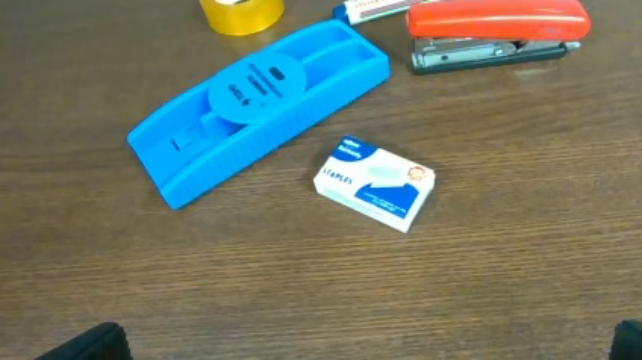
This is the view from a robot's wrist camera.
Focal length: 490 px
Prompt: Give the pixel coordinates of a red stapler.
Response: (x=497, y=31)

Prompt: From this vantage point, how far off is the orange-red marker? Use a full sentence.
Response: The camera can't see the orange-red marker from here.

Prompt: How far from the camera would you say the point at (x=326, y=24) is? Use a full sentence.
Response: From where the picture was taken, the point at (x=326, y=24) is about 298 mm away.

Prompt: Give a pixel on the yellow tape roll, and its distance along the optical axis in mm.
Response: (x=241, y=0), 345 mm

